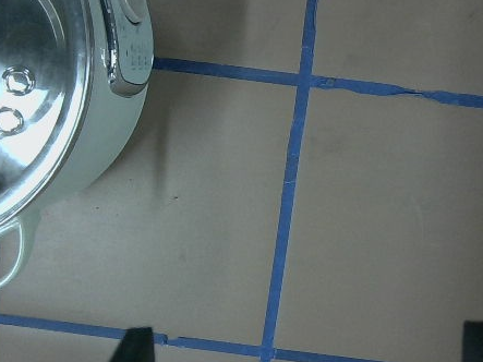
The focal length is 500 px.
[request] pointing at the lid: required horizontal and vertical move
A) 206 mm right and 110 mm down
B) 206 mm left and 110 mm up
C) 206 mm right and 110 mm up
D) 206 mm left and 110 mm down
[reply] B
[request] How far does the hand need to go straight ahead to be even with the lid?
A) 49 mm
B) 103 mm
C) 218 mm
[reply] C
